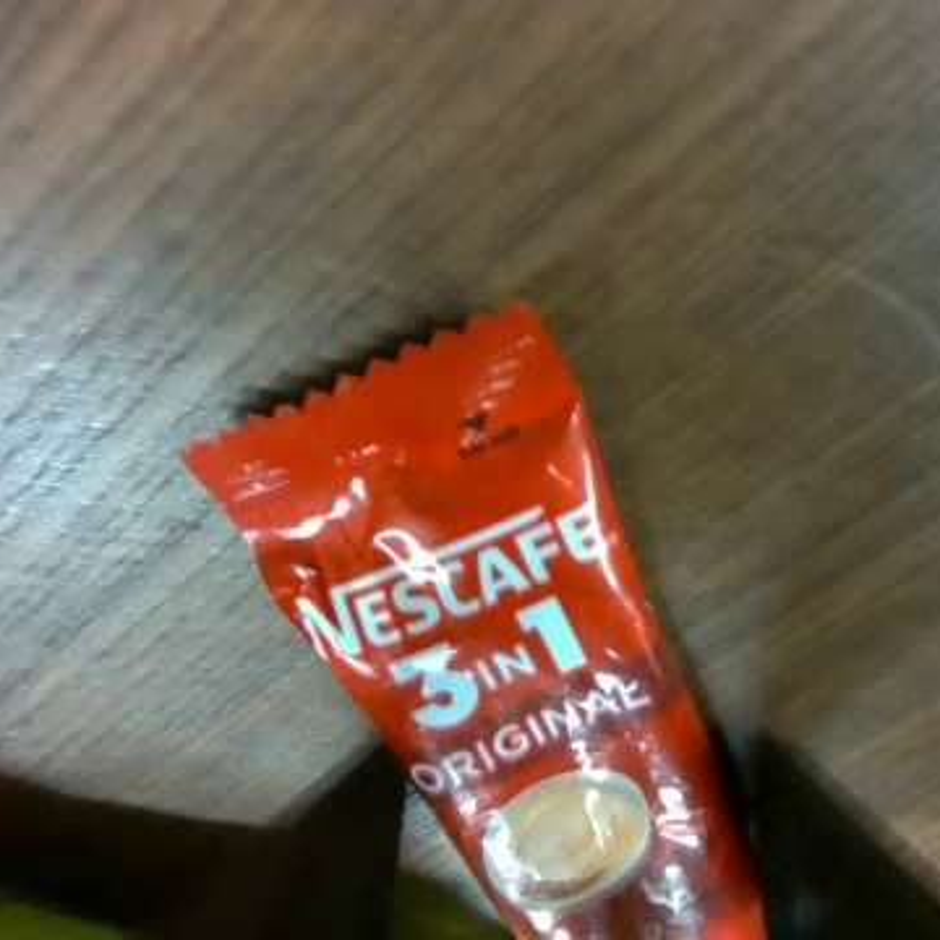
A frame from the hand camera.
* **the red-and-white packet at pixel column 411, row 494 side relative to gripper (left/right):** left
